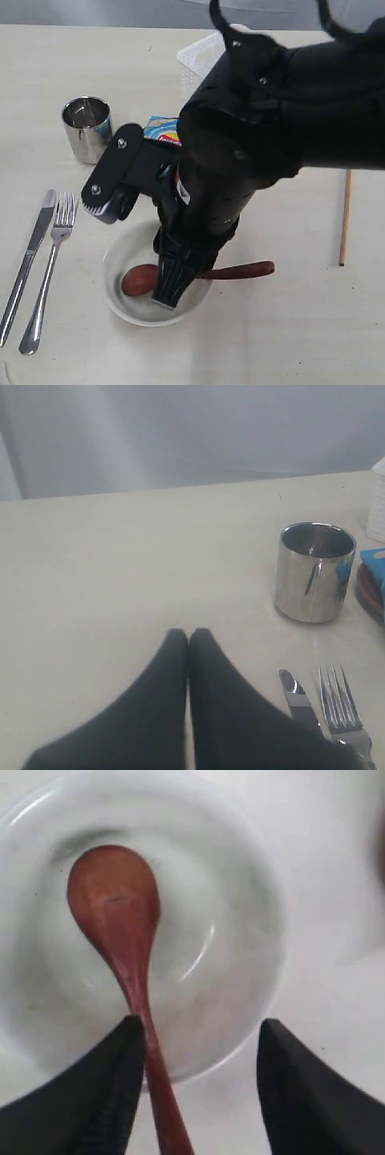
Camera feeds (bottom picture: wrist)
The distance from the camera to the spot at pixel (193, 813) is 168 mm.
A straight line from the white bowl at pixel (244, 923) to the spot at pixel (151, 910) would be 53 mm long.
Measured point to point, the spot at pixel (235, 1064) and the spot at pixel (283, 1031) are 131 mm apart.
Seen from the camera, the white bowl at pixel (244, 923) lies at a depth of 204 mm.
The spot at pixel (354, 1047) appears at a camera distance of 246 mm.
Looking through the camera, the spot at pixel (156, 891) is about 186 mm away.
The spot at pixel (156, 891) lies at a distance from the spot at pixel (193, 813) of about 39 mm.
The spot at pixel (355, 956) appears at a camera distance of 233 mm.
